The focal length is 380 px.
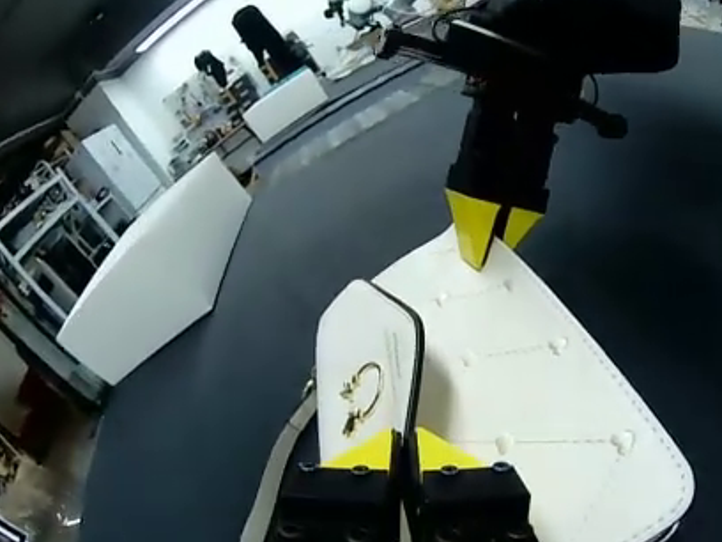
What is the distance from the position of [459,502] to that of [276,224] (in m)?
0.575

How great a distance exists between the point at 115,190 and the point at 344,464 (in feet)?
17.799

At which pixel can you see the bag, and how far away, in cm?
(545, 394), 11.9 cm

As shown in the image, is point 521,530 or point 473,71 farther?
point 473,71

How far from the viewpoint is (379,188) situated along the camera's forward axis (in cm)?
48.5

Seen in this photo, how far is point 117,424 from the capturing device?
453 millimetres

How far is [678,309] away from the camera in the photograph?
0.523 ft

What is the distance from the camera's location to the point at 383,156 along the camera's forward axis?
0.571 metres

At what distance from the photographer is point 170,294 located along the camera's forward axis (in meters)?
0.482

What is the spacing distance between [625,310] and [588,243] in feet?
0.223

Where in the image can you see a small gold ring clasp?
[360,394]

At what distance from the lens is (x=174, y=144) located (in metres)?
5.272

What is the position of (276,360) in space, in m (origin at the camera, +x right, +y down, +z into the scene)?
(-0.079, 0.082, 0.337)

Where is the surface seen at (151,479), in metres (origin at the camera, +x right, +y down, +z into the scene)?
(-0.237, 0.216, 0.315)

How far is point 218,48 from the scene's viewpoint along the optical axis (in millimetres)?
4599

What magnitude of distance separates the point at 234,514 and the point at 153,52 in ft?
21.076

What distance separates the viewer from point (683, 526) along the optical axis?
0.086m

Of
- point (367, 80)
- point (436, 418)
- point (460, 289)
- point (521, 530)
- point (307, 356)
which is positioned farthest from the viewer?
point (367, 80)
